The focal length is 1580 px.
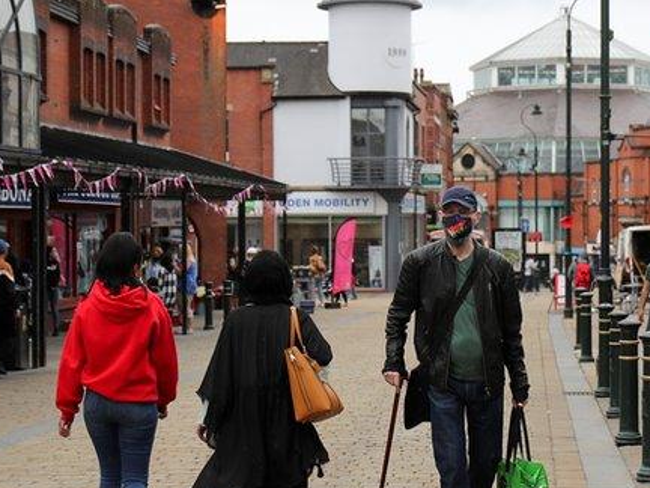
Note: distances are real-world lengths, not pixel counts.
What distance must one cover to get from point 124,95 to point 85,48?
3.92 m

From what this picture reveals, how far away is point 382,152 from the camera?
72.1 m

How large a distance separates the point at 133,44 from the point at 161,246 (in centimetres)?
506

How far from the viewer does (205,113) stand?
48.6 meters

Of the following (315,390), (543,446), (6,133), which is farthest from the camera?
(6,133)

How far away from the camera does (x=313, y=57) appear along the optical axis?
238ft

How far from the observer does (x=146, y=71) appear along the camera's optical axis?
1610 inches

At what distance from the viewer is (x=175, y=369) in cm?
832

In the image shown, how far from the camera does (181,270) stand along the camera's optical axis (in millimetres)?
31337

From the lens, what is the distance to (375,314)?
44.3 m

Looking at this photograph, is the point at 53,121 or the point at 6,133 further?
the point at 53,121

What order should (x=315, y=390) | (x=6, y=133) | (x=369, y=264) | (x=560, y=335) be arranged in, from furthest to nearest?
(x=369, y=264) → (x=560, y=335) → (x=6, y=133) → (x=315, y=390)

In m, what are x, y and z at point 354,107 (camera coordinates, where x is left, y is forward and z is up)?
(-1.34, 71.71, 6.17)

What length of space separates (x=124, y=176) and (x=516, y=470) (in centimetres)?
2049

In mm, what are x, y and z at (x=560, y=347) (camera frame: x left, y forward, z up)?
(-4227, 28098, -1854)

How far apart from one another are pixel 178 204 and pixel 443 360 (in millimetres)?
24940

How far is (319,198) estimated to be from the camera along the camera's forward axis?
236ft

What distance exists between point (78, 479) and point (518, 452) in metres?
4.38

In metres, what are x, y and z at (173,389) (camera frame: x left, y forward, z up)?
(0.79, 8.37, -0.76)

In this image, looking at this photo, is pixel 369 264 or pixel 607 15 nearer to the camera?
pixel 607 15

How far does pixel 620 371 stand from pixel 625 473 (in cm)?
230

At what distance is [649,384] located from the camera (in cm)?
1076

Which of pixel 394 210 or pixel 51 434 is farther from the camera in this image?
pixel 394 210
